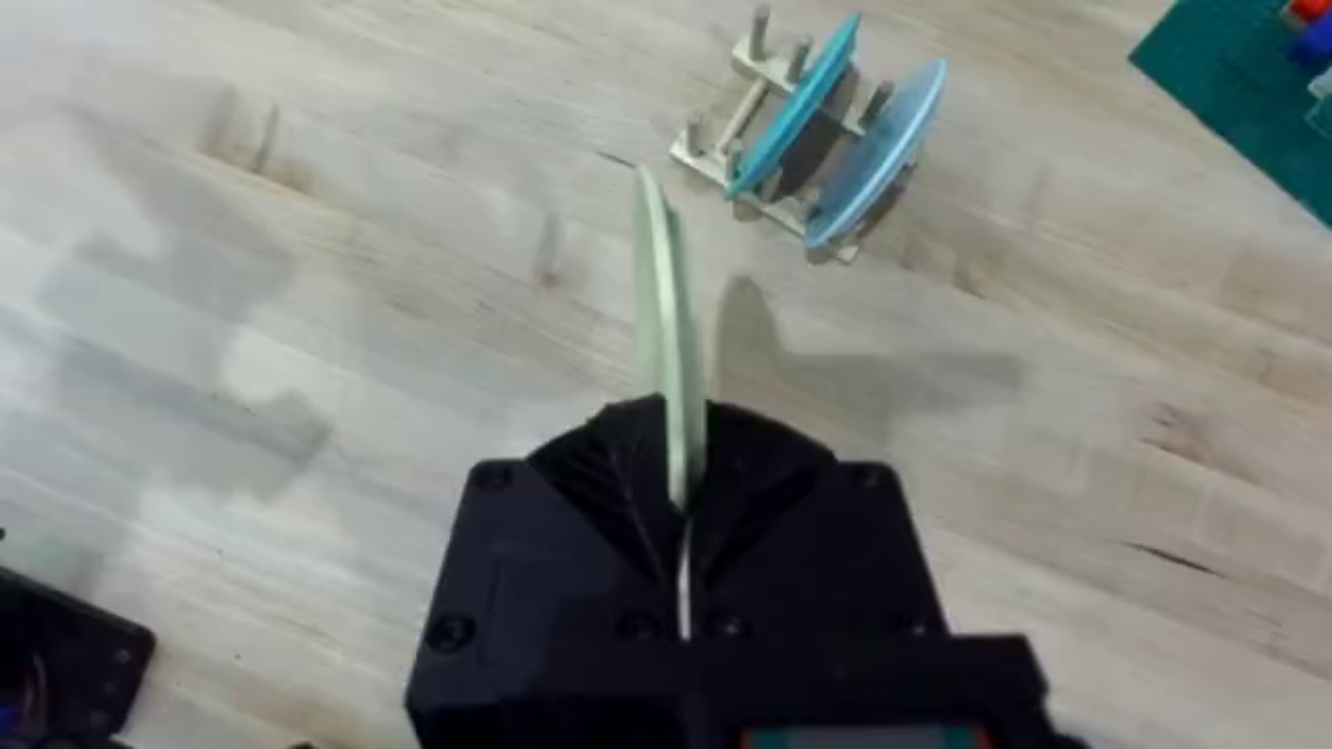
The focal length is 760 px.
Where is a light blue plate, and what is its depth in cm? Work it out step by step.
Location: (866, 173)
Edge pixels: (808, 248), (945, 70)
Size in the image = √((945 − 808)² + (248 − 70)²) = 225 px
Real size ≈ 10.3 cm
Depth = focal length × real size / size in the image = 760 × 10.3 / 225 = 34.8 cm
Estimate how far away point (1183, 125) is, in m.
0.452
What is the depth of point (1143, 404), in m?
0.449
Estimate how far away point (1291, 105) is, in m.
0.447
